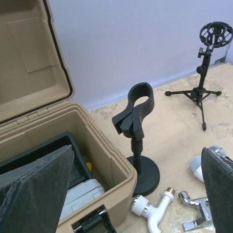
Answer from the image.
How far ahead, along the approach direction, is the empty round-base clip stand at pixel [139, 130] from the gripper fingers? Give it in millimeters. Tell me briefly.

Around 139 mm to go.

